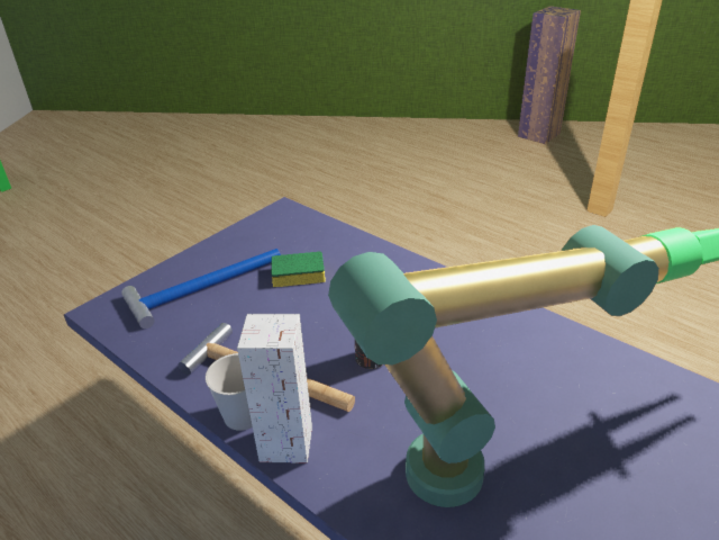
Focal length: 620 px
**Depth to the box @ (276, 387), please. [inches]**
31.0

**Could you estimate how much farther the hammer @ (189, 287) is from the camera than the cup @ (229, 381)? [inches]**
9.5

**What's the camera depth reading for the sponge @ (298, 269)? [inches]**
47.3

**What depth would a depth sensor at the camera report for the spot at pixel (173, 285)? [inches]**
48.2

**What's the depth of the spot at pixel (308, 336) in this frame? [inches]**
42.8

